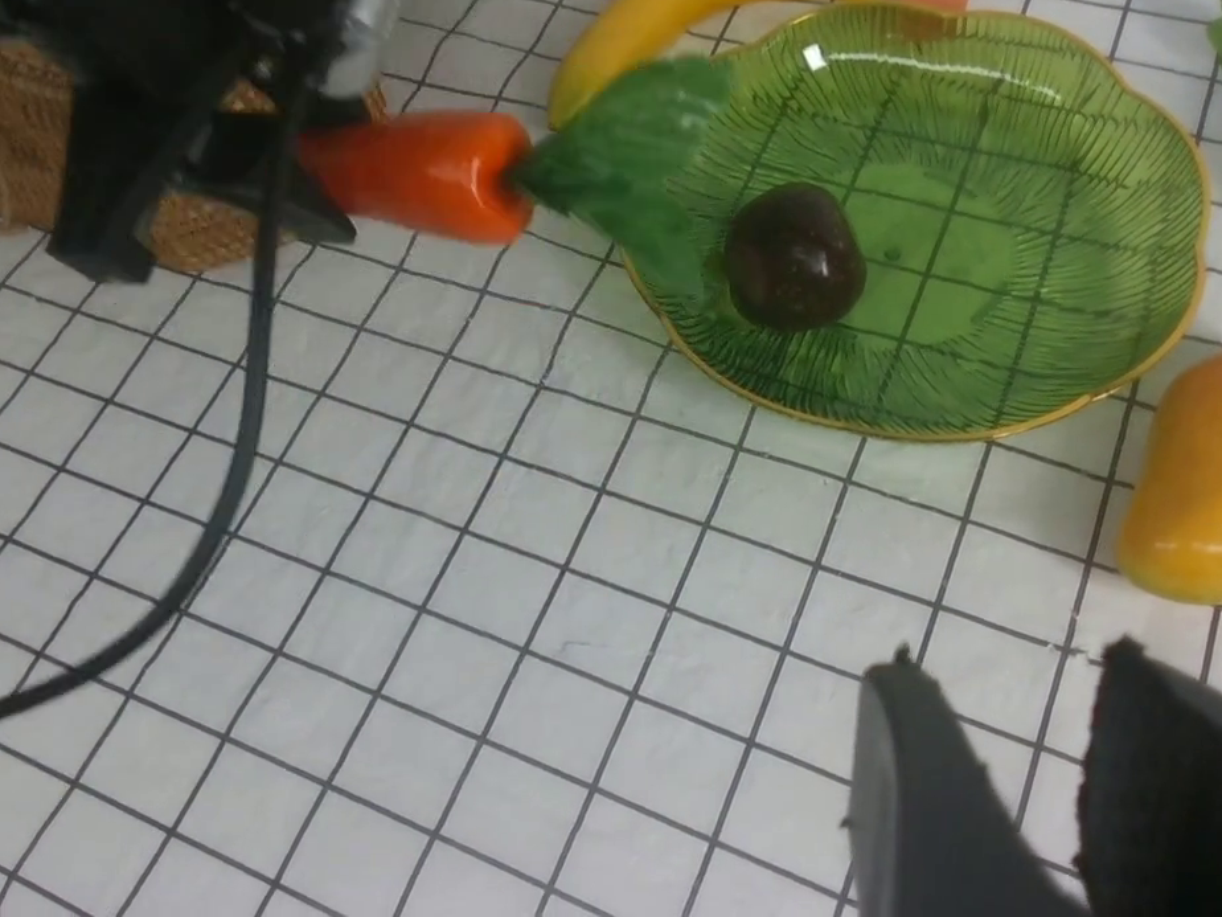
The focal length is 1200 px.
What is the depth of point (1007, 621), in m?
0.468
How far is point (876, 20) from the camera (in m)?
0.588
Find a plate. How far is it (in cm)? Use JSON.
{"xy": [1015, 177], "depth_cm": 57.5}
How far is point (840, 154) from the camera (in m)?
0.597
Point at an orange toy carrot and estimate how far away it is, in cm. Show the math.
Pixel: (409, 171)
Endpoints: (415, 114), (415, 229)
Apparent span = 229 − 114 = 115 px
Real span ≈ 3.1 cm
Distance from the camera = focal length × real span ÷ apparent span = 1200 × 3.1 ÷ 115 = 32.3 cm
